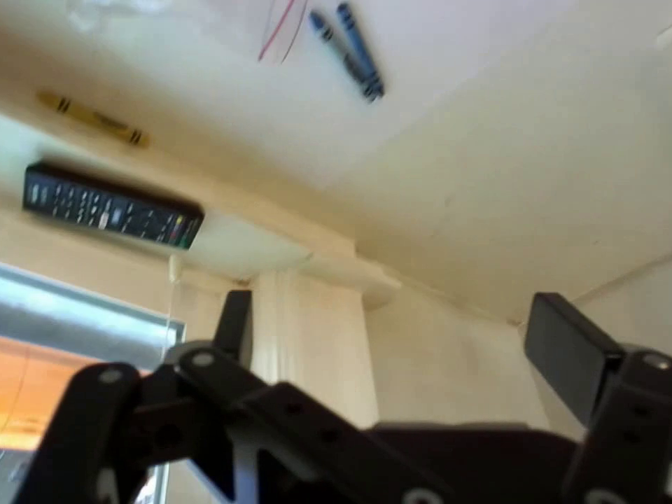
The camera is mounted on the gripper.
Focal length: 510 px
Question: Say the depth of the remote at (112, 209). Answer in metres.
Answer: ~0.399 metres

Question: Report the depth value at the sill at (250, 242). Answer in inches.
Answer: ~18.2 inches

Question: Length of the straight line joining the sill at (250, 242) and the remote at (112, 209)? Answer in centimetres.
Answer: ~12.2 centimetres

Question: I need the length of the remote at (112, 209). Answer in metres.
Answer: ~0.133 metres

